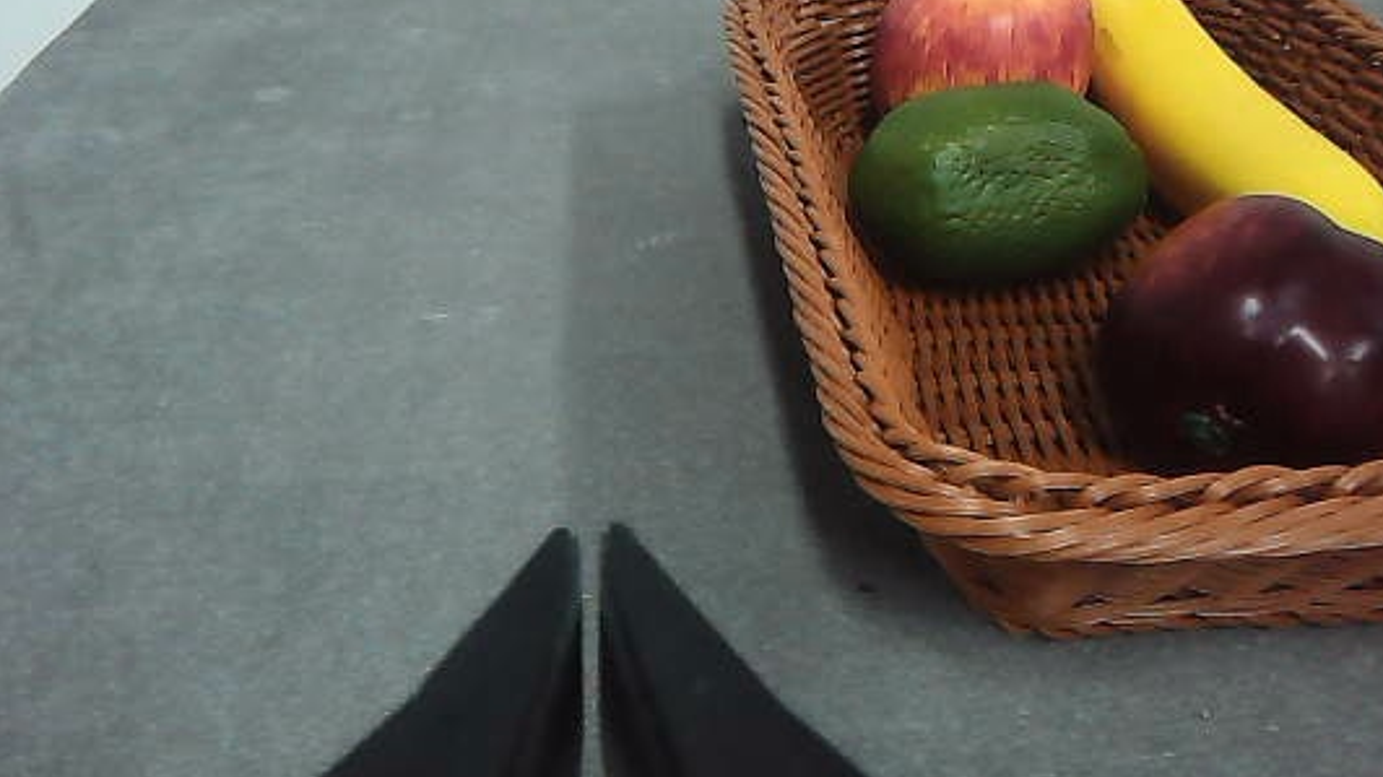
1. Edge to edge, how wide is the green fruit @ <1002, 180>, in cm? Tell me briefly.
5.6 cm, roughly.
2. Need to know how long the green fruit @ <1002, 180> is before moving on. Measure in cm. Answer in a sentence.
It measures roughly 8.0 cm.
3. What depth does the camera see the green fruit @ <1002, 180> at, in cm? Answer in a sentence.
I'd say 31.6 cm.
